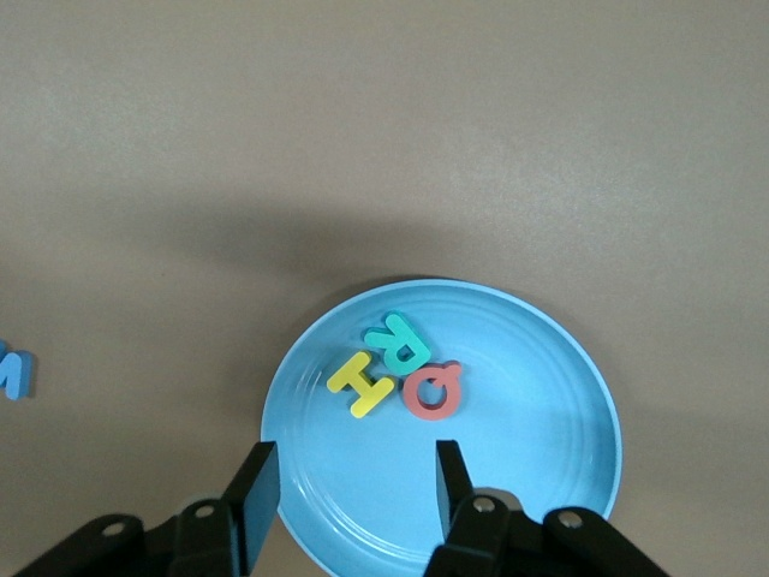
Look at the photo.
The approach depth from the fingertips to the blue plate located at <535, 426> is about 0.097 m.
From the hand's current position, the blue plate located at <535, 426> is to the right.
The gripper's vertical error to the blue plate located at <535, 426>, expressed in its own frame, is 0.029 m down.
